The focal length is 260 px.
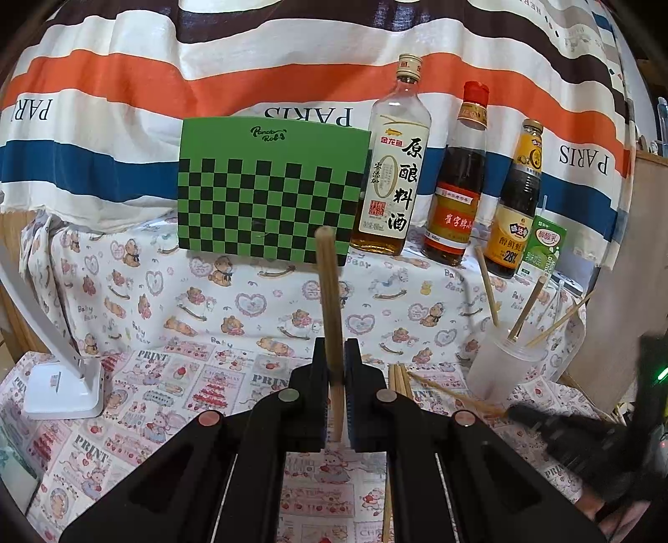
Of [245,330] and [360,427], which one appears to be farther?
[245,330]

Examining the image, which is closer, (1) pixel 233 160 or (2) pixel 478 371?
(1) pixel 233 160

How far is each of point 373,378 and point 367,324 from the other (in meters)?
0.220

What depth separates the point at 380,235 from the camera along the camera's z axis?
29.2 cm

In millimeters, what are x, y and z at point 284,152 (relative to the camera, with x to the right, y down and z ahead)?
(-40, -107, 195)

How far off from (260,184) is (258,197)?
0.039 feet

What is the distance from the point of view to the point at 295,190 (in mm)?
211

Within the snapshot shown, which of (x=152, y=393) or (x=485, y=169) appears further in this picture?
(x=485, y=169)

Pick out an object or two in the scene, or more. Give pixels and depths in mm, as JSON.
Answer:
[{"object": "frosted cup", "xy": [501, 368], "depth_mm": 254}]

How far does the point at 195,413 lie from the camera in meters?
0.208

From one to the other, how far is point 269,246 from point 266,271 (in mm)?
40

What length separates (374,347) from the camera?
32.5 centimetres

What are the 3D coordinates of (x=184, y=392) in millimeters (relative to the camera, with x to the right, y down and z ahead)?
(-162, 124, 227)

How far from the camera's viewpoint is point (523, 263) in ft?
1.114

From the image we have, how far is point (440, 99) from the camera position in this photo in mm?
242

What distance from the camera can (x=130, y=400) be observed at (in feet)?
0.632

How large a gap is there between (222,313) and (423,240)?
27.4 cm

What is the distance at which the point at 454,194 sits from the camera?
27.7cm
